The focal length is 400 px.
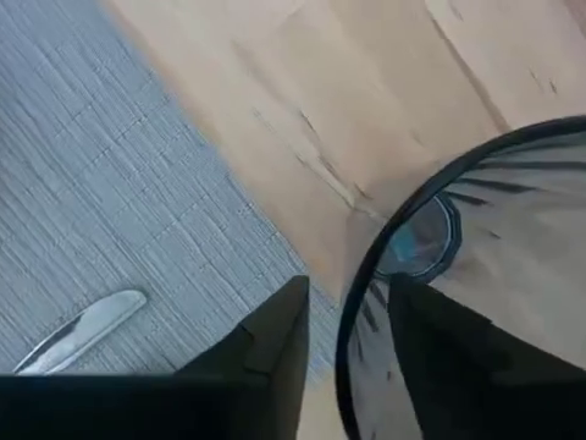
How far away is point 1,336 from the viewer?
241mm

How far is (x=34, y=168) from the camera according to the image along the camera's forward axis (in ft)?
0.744

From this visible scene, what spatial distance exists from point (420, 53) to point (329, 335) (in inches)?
6.54

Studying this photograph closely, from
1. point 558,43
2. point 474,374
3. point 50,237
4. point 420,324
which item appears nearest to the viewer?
point 474,374

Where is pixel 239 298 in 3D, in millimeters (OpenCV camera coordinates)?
(-31, 46, 232)

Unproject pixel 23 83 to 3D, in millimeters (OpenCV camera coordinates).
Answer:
(-147, -74, 221)

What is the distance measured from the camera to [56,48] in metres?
0.218

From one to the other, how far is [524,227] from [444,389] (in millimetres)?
178

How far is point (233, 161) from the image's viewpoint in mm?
222

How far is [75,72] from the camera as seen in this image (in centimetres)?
21.9

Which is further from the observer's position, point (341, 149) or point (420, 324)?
point (341, 149)

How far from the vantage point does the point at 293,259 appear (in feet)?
0.747

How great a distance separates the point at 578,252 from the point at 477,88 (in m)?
0.108

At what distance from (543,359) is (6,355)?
0.939 ft

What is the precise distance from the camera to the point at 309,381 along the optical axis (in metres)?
0.237

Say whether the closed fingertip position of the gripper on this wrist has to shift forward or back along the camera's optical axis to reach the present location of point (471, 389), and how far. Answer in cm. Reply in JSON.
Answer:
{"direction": "back", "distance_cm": 4.7}

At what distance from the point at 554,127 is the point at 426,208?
81 mm

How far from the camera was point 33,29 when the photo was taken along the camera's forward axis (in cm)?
21.7

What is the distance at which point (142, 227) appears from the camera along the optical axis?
0.751 ft

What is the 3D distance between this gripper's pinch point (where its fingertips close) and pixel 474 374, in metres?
0.050

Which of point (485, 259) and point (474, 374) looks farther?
point (485, 259)

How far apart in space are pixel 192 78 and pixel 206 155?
0.042m

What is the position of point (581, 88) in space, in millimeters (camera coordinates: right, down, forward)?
(157, -72, 207)

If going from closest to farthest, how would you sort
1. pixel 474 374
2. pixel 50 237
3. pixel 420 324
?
pixel 474 374, pixel 420 324, pixel 50 237

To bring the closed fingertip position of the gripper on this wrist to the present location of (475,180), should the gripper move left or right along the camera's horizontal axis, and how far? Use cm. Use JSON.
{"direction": "right", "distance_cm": 8.5}

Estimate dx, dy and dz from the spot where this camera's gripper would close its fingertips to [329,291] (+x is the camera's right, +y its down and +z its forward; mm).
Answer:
(6, 22, 121)

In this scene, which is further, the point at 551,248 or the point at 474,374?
the point at 551,248
